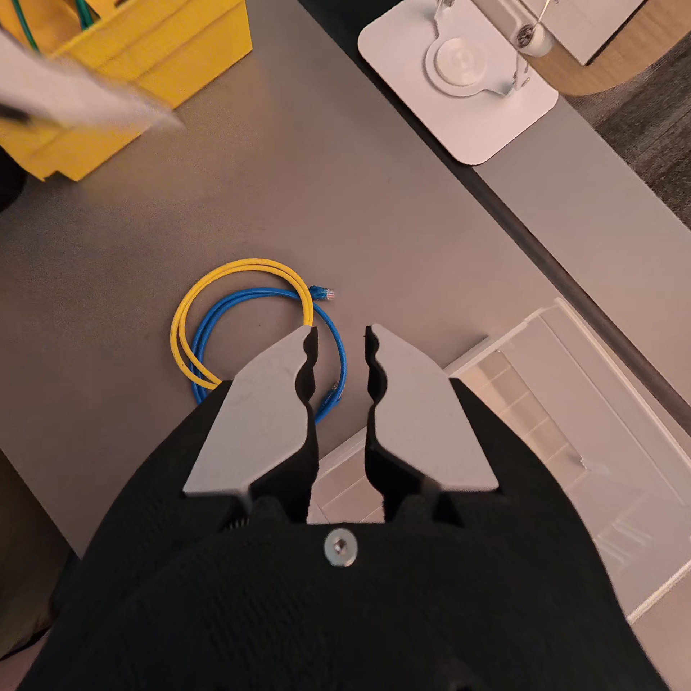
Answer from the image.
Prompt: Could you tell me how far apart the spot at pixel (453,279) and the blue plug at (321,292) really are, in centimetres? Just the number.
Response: 15.4

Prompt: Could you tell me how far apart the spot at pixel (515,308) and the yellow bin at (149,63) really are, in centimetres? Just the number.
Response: 45.9

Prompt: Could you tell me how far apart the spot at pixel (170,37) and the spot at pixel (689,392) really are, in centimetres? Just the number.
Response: 66.8

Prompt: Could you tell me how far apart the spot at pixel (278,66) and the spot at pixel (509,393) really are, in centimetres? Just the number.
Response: 47.7

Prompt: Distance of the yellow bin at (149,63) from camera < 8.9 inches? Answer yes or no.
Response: no

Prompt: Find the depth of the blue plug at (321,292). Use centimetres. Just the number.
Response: 31.2

